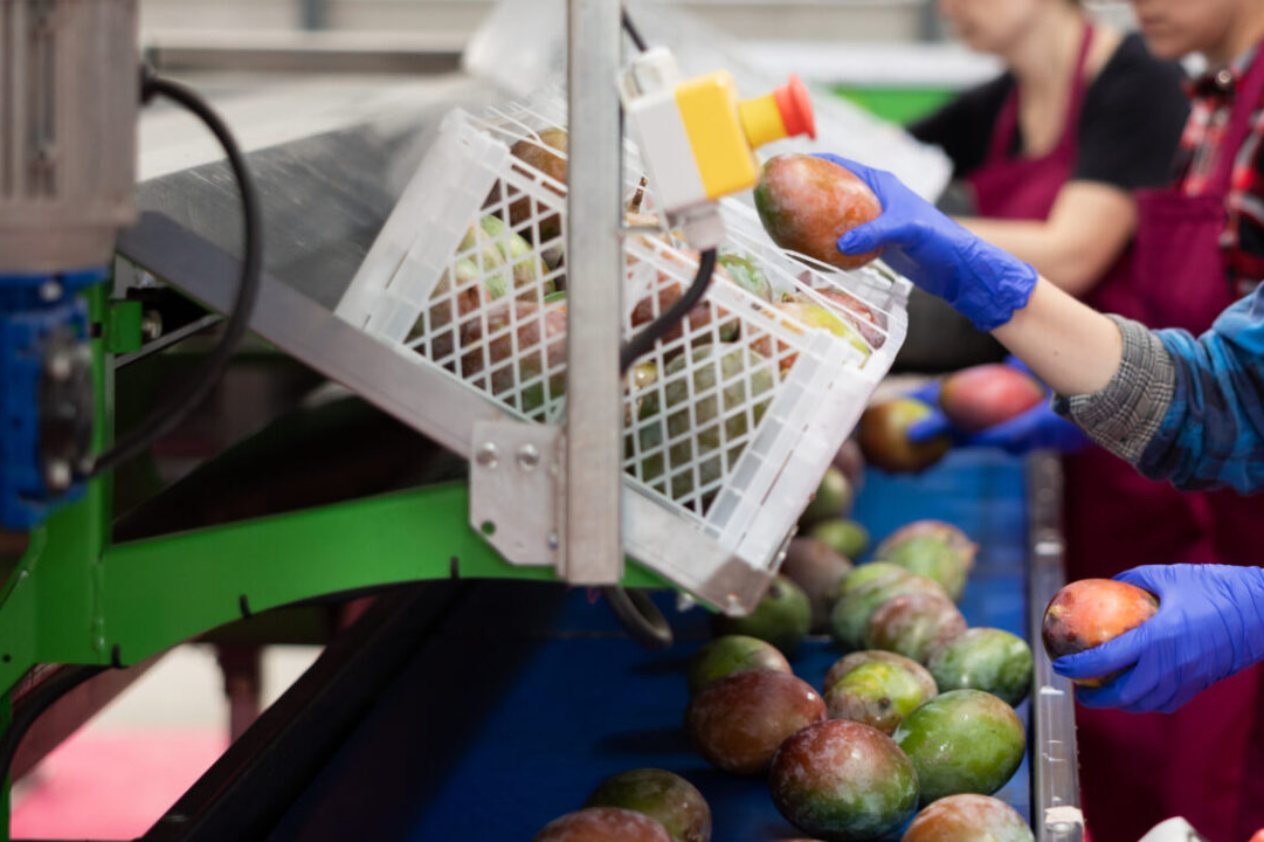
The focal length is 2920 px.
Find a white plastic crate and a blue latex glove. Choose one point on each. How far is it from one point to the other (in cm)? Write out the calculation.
White plastic crate: at (681, 394), depth ≈ 220.0 cm
Blue latex glove: at (1208, 633), depth ≈ 230.8 cm
Gap across the image ≈ 45.4 cm
Depth gap = 230.8 - 220.0 = 10.8 cm
Straight-line distance = sqrt(gap across the image^2 + depth gap^2) = sqrt(45.4^2 + 10.8^2) = 46.7 cm
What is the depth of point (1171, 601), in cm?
233.1
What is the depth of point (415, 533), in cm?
216.5
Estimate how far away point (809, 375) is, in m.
2.18
